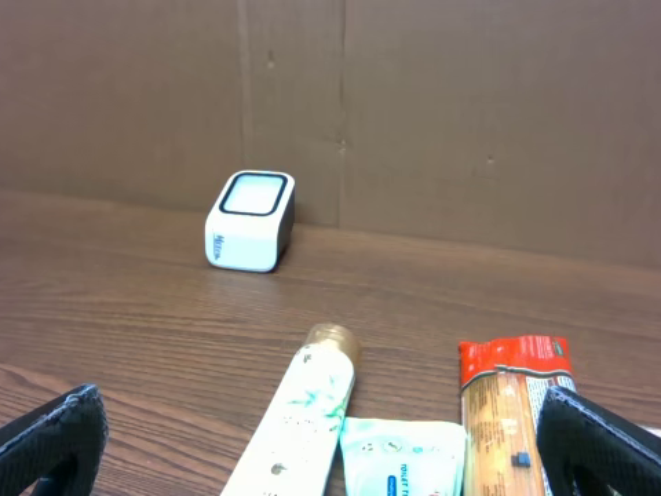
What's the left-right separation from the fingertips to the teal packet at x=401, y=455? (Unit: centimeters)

right by 4.9 centimeters

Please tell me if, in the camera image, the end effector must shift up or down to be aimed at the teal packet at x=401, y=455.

down

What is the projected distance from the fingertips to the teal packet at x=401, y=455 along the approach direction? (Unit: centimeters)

roughly 12.1 centimeters

